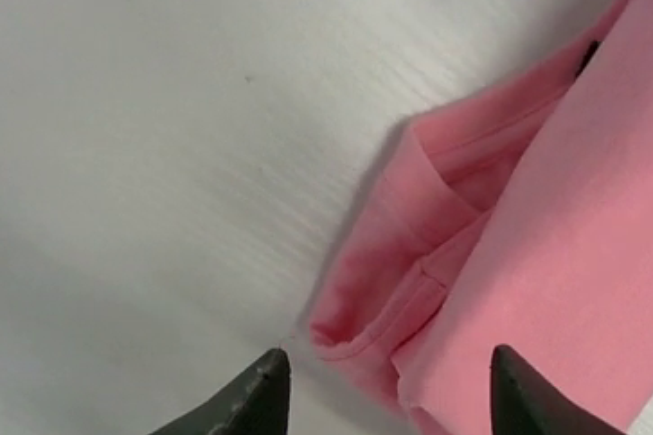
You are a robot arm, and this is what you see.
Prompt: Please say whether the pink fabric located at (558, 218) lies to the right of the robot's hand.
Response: Yep.

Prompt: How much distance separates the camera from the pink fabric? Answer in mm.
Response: 194 mm.

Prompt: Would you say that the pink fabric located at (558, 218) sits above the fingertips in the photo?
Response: Yep.

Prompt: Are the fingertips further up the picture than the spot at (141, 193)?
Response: Nope.

